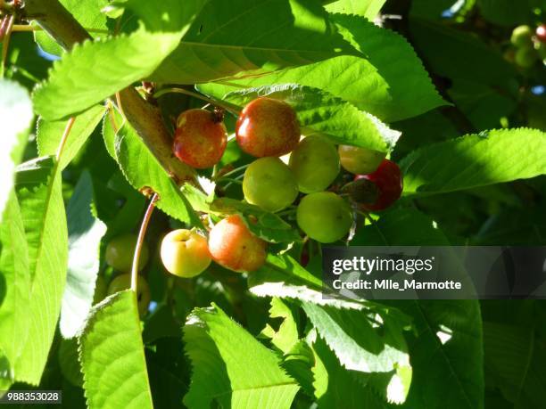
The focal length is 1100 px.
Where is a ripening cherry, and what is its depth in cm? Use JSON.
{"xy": [268, 128], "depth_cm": 33.2}
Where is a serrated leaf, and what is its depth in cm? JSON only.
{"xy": [359, 76], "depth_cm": 36.9}
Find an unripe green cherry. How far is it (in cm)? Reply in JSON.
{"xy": [314, 164], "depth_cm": 34.5}
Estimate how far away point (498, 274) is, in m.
0.460
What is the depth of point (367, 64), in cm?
36.9
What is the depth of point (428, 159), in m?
0.386
